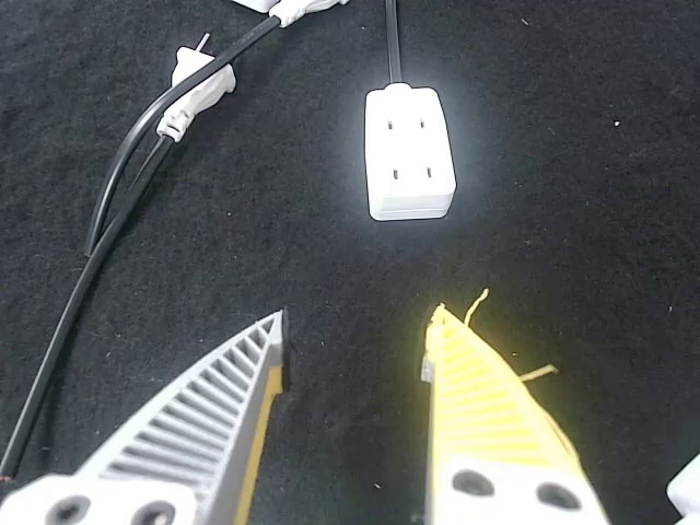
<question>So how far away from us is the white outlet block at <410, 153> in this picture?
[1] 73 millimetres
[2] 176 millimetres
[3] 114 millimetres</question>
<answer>2</answer>
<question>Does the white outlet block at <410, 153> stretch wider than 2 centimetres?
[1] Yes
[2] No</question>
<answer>1</answer>
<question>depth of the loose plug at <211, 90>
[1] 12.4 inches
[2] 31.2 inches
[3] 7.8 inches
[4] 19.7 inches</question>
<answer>3</answer>
